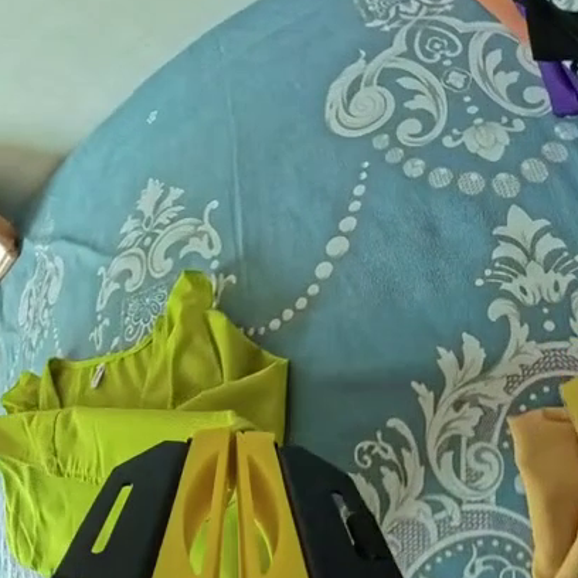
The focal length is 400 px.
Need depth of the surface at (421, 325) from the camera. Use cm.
About 27.3 centimeters from the camera.
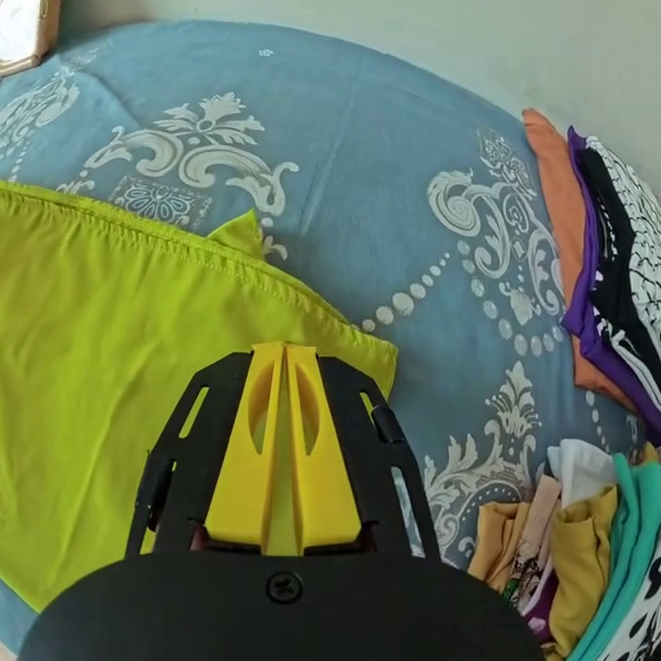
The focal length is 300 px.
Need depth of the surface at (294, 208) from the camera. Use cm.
About 28.0 centimeters from the camera.
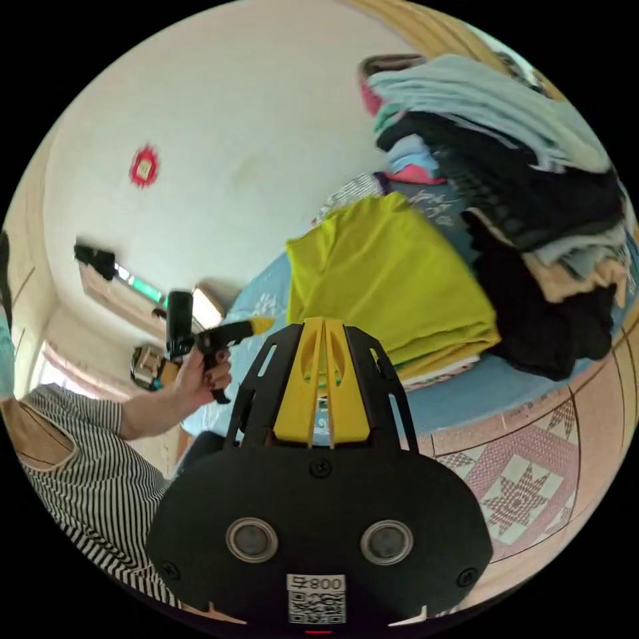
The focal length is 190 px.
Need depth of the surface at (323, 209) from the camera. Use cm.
About 77.4 centimeters from the camera.
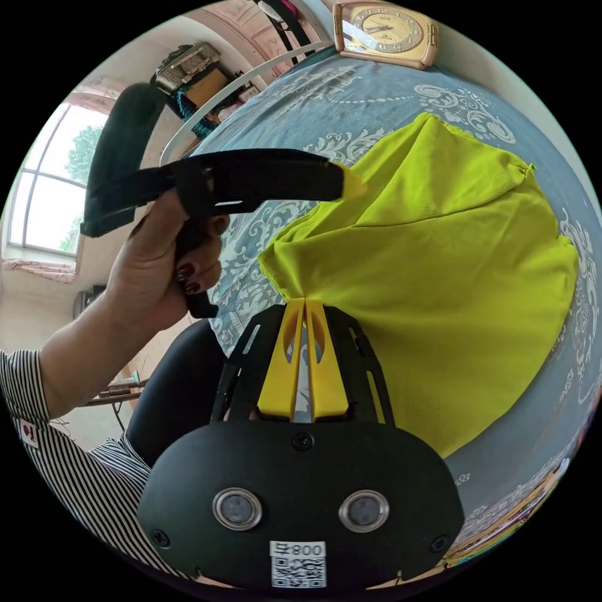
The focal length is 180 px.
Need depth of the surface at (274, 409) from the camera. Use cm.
About 6.0 centimeters from the camera.
